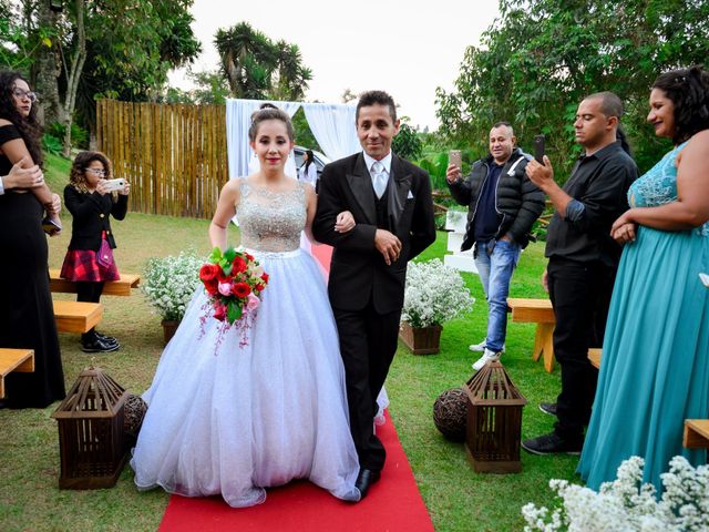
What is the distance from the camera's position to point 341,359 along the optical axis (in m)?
3.45

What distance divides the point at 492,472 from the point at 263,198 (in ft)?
7.25

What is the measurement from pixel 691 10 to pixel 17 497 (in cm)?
1311

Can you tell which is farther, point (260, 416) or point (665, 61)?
point (665, 61)

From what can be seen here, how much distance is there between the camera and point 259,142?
350 cm

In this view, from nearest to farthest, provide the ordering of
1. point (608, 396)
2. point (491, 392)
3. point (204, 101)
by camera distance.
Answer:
point (608, 396)
point (491, 392)
point (204, 101)

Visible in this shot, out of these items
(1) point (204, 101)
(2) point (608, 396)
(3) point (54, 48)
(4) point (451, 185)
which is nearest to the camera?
(2) point (608, 396)

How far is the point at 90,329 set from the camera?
5367mm

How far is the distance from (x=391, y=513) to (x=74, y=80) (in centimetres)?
1787

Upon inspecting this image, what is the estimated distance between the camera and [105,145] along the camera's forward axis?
15.7 m

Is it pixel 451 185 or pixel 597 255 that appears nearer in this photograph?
pixel 597 255

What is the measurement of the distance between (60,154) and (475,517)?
18622 mm

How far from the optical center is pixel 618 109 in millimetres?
3521

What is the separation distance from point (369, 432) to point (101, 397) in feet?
5.12

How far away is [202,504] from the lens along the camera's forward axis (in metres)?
3.14

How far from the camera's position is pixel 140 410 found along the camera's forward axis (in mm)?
3662

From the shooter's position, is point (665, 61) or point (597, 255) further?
point (665, 61)

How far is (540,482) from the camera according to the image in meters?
3.46

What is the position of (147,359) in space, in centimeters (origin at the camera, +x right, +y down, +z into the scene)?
(-195, 88, 544)

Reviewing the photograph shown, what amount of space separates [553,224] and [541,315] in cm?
188

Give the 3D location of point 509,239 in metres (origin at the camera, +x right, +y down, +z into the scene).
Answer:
(1.41, -0.24, 5.25)

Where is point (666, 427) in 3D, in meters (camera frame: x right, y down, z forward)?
(1.53, 0.79, 2.82)

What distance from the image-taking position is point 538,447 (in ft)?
12.5
